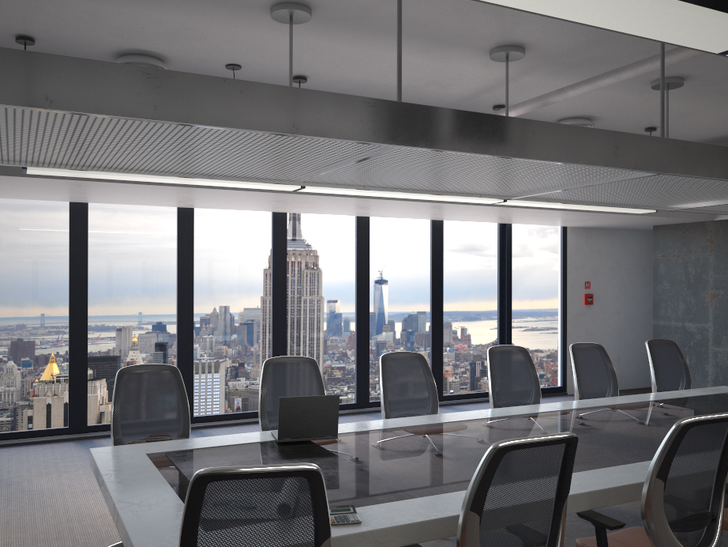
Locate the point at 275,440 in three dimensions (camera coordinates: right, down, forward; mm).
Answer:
(-537, 1010, 4231)

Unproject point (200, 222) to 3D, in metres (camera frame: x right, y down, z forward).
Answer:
(-1.92, -0.60, 8.23)

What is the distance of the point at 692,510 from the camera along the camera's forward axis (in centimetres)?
311

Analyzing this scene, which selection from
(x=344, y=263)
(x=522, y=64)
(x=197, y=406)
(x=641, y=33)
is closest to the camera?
(x=641, y=33)

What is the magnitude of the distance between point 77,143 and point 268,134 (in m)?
0.89

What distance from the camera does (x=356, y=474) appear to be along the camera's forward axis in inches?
137

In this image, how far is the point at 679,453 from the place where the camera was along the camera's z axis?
118 inches

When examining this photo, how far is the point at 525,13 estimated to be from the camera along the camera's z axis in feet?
14.1

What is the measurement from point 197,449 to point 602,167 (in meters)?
2.70

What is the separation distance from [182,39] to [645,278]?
8.95 m

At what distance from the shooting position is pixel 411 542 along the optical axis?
2772 mm

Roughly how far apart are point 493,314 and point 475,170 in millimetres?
6535

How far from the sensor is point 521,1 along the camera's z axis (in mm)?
1860

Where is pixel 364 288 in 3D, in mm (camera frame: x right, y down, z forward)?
(6, 202, 9170)

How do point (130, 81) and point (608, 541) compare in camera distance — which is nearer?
point (130, 81)

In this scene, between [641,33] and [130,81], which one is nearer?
[641,33]

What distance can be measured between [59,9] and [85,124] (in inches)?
78.6

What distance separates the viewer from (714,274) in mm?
9328

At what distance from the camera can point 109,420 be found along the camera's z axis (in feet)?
25.5

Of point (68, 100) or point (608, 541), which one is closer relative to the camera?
point (68, 100)

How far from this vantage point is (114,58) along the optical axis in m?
5.21

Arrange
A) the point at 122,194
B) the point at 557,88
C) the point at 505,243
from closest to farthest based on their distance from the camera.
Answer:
the point at 557,88 → the point at 122,194 → the point at 505,243

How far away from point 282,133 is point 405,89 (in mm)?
3437
